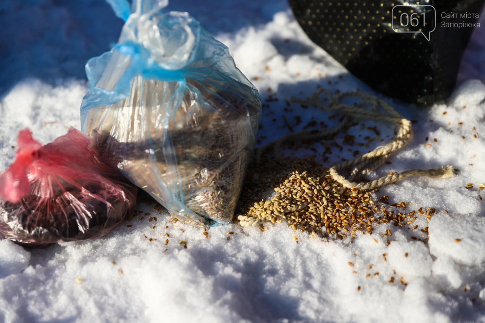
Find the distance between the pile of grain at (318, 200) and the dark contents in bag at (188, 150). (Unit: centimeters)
9.9 centimeters
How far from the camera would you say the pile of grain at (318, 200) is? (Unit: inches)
12.9 inches
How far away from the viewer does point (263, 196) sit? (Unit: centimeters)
33.5 centimeters
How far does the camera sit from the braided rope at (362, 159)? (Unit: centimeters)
36.0 centimeters
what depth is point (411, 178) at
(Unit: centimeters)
35.7 centimeters
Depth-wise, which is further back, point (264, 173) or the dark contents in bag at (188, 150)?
point (264, 173)
